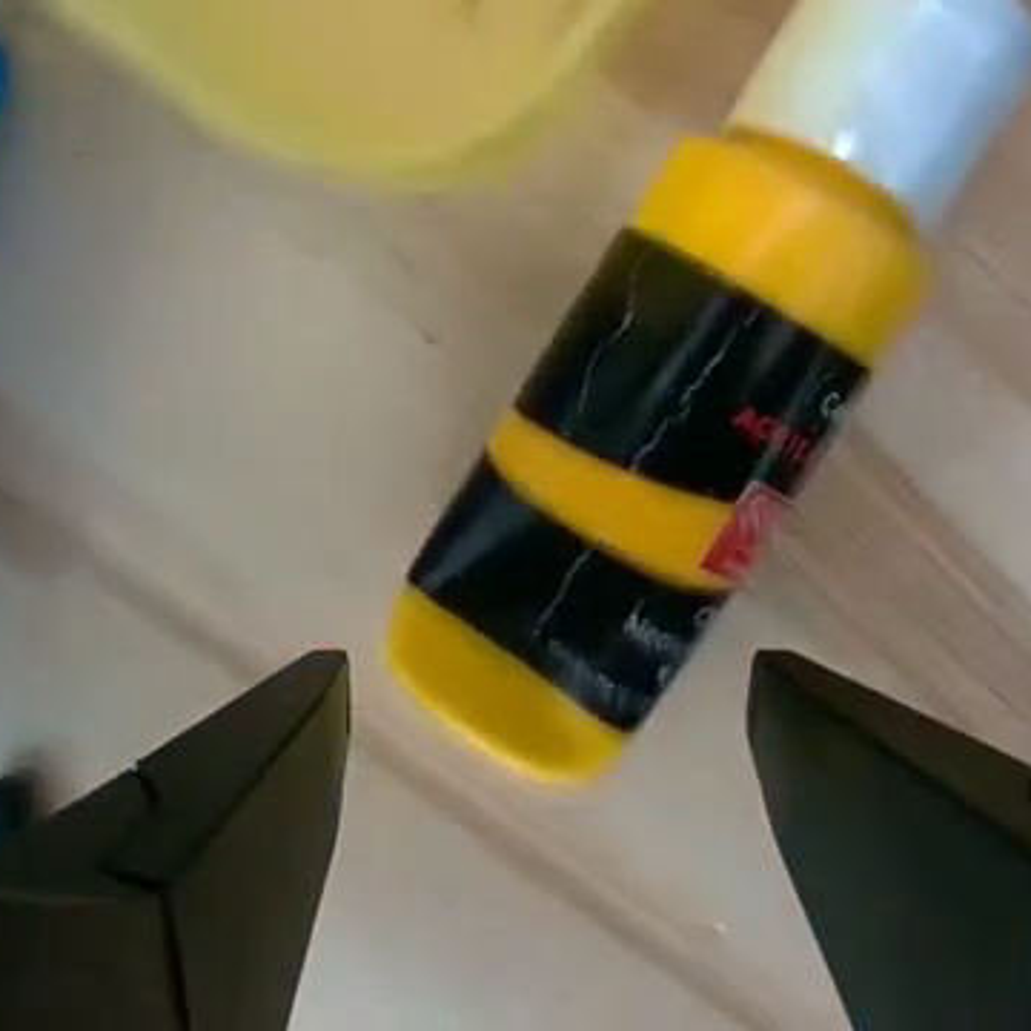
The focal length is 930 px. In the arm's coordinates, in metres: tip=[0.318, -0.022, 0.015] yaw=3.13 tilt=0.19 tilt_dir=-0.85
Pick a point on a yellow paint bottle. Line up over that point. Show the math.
Yellow paint bottle: pixel (694, 431)
Spot straight below the gripper: (556, 677)
Error right in the image ≈ 0.015 m
Error up in the image ≈ 0.030 m
Image right, in the arm's axes = (cos(yaw), sin(yaw)) = (cos(3.13), sin(3.13)) = (-1.000, 0.012)
Image up, in the arm's axes = (-sin(yaw), cos(yaw)) = (-0.012, -1.000)
Move = error right × image right + error up × image up = 0.015 × (-1.000, 0.012) + 0.030 × (-0.012, -1.000) = (-0.015, -0.030) m
Goal = tip + move = (0.318, -0.022) + (-0.015, -0.030) = (0.303, -0.052) m
Distance to move = √((-0.015)² + (-0.030)²) = 0.034 m
Already lined up (within 0.02 m)? 0.034 ≥ 0.02, so no
